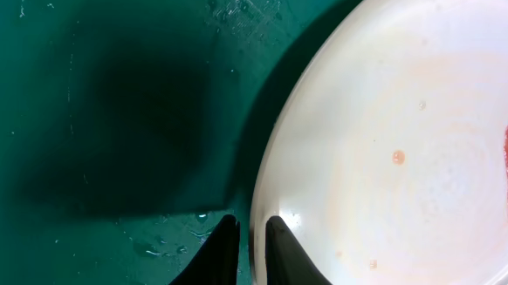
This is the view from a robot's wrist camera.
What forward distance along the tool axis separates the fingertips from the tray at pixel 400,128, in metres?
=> About 0.03 m, forward only.
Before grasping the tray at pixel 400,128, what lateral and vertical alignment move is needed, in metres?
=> Adjust 0.06 m to the right and 0.02 m up.
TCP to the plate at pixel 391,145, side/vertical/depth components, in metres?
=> 0.05 m to the right, 0.02 m up and 0.03 m forward, relative to the hand.
